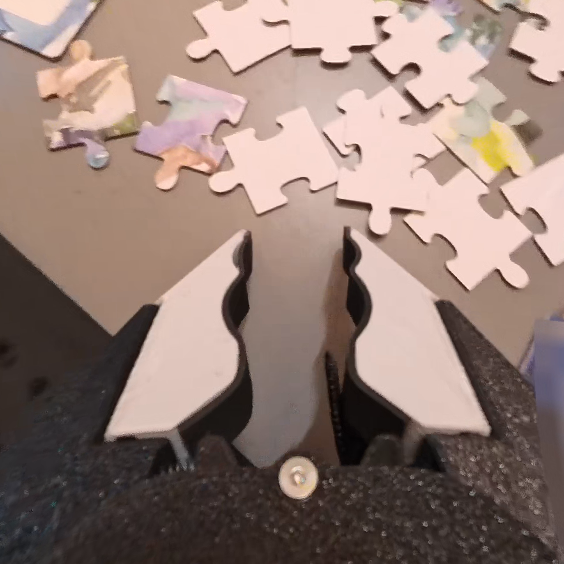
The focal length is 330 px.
1. Looking at this photo, would you say the spot at (300, 128) is nearer to the camera than the spot at (194, 308)? Write 1 for yes and 0 for no.
0
2. does the spot at (214, 332) sit further than 0.2 meters away from the lens
Write 1 for yes and 0 for no.
0
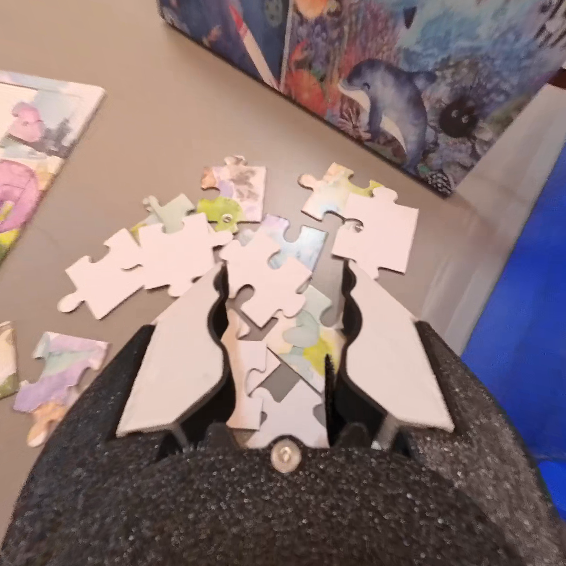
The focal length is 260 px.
3. Looking at this photo, would you say the spot at (144, 281) is nearer to the camera than the spot at (369, 366)? Write 1 for yes and 0 for no.
0
4. does the spot at (545, 463) sit further than 0.039 meters away from the lens
Write 1 for yes and 0 for no.
1
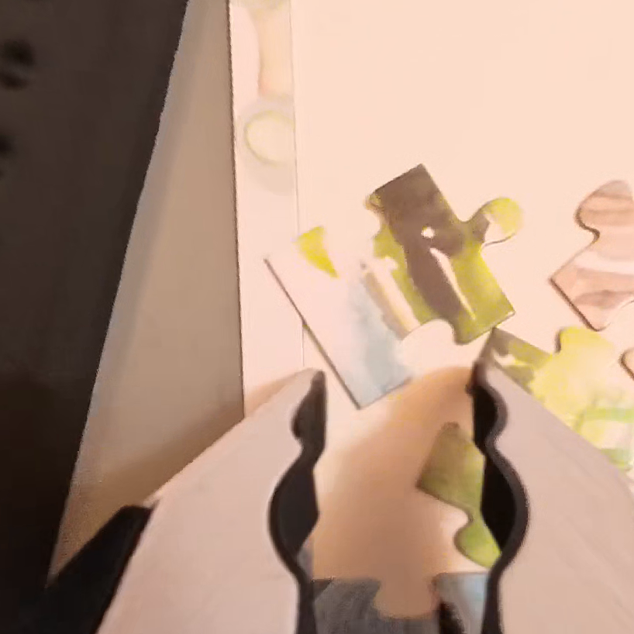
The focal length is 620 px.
5. Looking at this photo, would you say the spot at (628, 588) is nearer to the camera than the spot at (340, 414)? Write 1 for yes and 0 for no.
1
6. does the spot at (261, 80) sit further than 0.34 meters away from the lens
Write 1 for yes and 0 for no.
0
